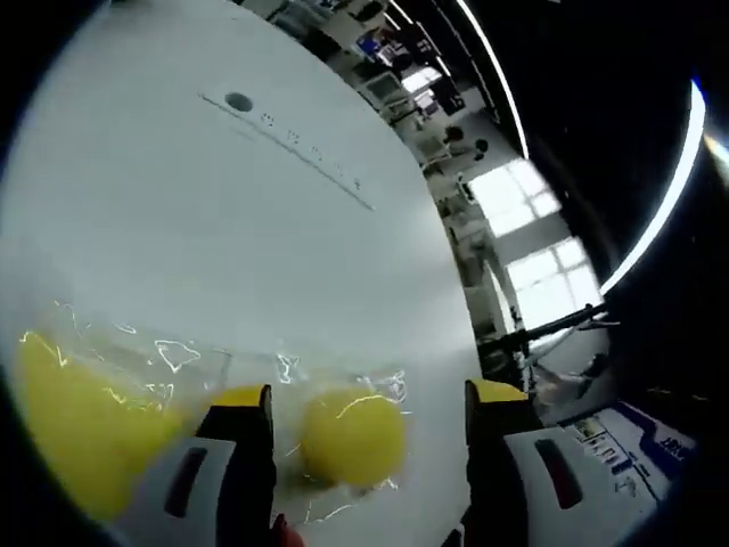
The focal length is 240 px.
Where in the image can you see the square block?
(68,422)

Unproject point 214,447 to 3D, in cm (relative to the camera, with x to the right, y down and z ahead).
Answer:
(-5.0, 5.6, 5.1)

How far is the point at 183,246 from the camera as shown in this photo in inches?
4.74

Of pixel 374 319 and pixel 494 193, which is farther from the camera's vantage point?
pixel 494 193

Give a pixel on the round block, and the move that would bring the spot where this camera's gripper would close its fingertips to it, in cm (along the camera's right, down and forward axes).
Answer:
[352,437], offset (-0.8, 5.2, 0.3)

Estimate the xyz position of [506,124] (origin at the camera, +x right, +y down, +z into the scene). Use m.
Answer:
(3.523, -3.820, 4.586)

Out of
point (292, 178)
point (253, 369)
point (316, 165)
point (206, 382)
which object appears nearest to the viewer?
point (206, 382)

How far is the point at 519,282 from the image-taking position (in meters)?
3.974

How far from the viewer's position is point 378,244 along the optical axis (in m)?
0.341

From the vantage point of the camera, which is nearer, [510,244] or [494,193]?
[510,244]

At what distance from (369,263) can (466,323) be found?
0.418 meters

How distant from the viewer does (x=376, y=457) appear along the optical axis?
134 mm

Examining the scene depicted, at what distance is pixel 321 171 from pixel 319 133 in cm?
9.4

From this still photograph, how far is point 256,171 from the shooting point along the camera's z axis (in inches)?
7.73

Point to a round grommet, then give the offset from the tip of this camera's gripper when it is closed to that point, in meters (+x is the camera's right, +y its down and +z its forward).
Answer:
[238,101], offset (-0.151, -0.253, 0.075)

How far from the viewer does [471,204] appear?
14.387 feet

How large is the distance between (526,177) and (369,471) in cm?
586.5

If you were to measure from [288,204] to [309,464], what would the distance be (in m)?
0.219

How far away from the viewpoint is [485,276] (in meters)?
2.002

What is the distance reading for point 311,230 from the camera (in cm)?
23.3
